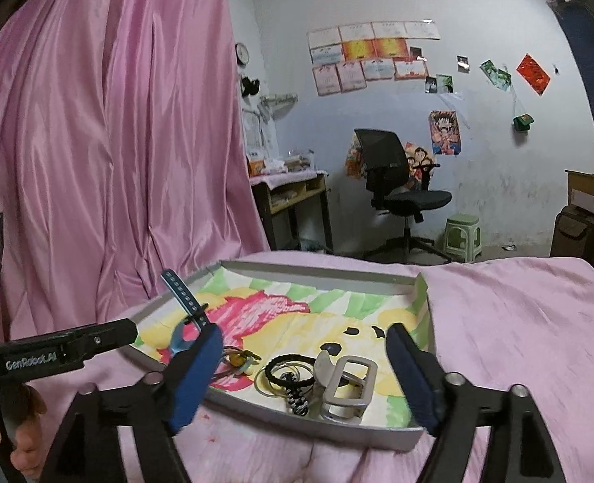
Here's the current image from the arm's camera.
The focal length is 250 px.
From where the camera sits, does pixel [219, 310] lie nearer than pixel [218, 265]?
Yes
Could you estimate how far pixel [318, 185] is from the camera? Tell me briefly.
190.6 cm.
quick check: pixel [219, 163] or pixel [419, 278] closer to cam? Tell me briefly.
Pixel [419, 278] is nearer.
